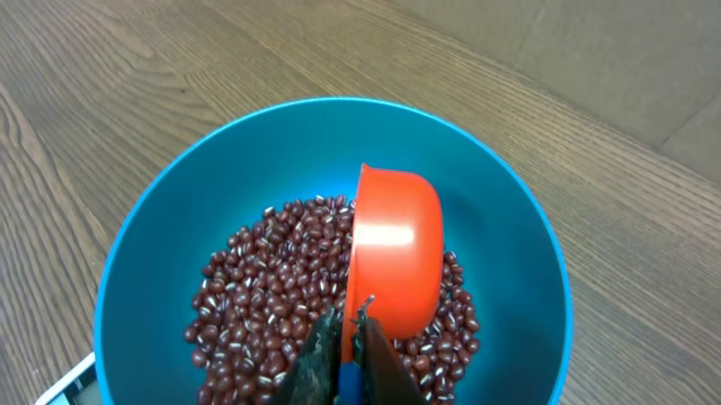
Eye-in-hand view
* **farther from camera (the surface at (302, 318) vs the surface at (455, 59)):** the surface at (455, 59)
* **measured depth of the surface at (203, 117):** 31.5 centimeters
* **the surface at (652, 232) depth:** 26.4 centimeters
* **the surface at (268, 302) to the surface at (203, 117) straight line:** 20.9 centimeters
